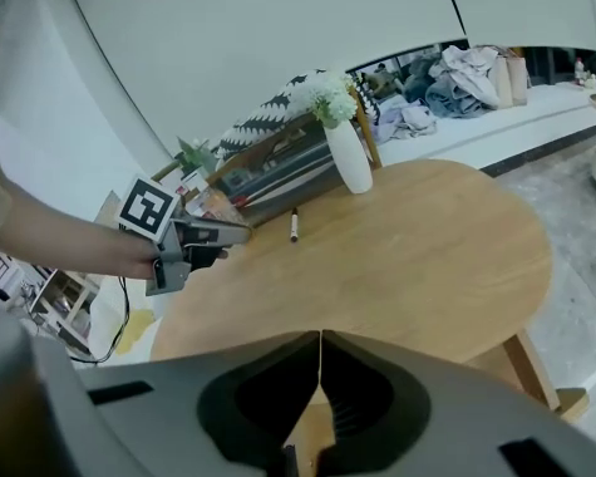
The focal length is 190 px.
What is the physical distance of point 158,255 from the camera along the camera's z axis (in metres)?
0.23

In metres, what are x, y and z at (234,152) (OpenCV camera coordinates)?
(-0.178, -0.234, 0.492)

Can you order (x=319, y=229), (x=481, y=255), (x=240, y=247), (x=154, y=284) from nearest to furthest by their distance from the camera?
1. (x=481, y=255)
2. (x=154, y=284)
3. (x=319, y=229)
4. (x=240, y=247)

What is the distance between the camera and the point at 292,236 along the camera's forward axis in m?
0.45

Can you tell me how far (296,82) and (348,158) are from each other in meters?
0.23

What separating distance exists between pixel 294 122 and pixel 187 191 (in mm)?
421

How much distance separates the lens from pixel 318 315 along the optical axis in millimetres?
283

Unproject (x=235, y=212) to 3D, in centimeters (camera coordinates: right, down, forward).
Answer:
(-18.4, -7.5, 55.0)

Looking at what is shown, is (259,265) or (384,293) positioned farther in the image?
(259,265)

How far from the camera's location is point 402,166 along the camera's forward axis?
0.45 m

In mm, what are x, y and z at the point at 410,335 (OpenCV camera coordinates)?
(132, 117, 188)

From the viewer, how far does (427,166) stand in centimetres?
39.0

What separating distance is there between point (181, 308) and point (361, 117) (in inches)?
30.22

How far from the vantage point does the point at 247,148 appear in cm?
47.1

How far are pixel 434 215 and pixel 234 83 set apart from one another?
1.00 m

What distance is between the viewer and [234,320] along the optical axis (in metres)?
0.38

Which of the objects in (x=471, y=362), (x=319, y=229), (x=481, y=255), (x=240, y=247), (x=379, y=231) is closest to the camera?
(x=471, y=362)

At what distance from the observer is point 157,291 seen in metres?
0.25

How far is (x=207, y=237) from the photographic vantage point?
0.879 feet

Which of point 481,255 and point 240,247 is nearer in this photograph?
point 481,255

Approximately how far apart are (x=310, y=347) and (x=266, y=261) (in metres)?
0.38

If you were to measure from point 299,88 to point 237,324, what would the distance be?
48.2 cm

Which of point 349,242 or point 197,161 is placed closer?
point 349,242
